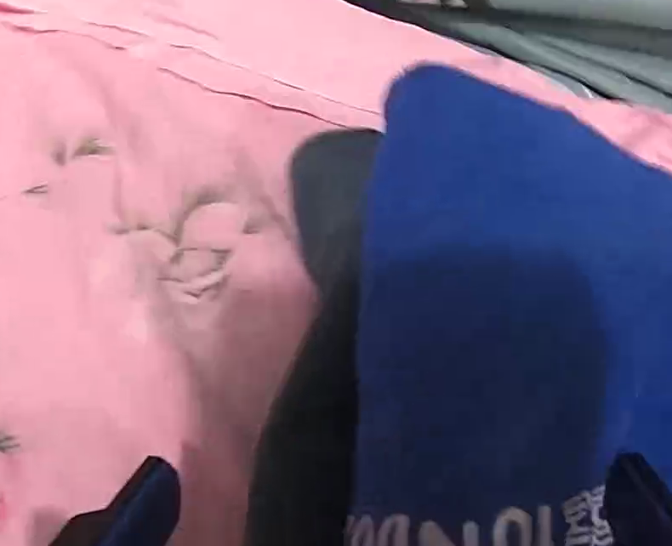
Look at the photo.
Nearer to camera: pixel <165, 275>, or pixel <123, 414>? -> Pixel <123, 414>
How distant is pixel <483, 18> from pixel <119, 366>? -> ~258 millimeters
Is pixel <119, 366> more in the foreground than pixel <117, 54>? -> Yep
If I drew a straight line from pixel <123, 414> to pixel <385, 404>, how long would it be? -> ~80 millimeters
Which is closer: pixel <6, 485>, pixel <483, 18>? -> Pixel <6, 485>
What's the camera depth reading for pixel <385, 404>? -> ~98 millimeters
How long would a straight line from pixel <117, 54> to pixel <6, 485> be? -> ~193 millimeters
